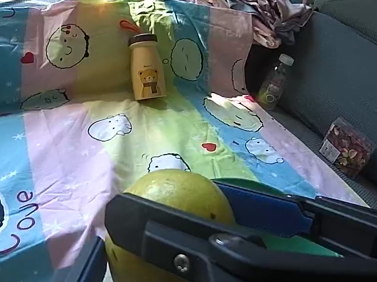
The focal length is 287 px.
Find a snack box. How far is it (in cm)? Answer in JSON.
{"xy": [346, 148], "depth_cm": 59.1}
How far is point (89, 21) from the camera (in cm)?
52.0
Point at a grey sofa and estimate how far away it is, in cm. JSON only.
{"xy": [336, 85], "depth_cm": 66.4}
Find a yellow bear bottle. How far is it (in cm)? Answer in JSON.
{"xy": [145, 71], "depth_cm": 55.2}
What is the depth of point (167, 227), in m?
0.081
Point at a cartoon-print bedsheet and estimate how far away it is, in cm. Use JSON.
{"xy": [61, 155], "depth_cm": 40.6}
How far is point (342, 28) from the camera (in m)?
0.701
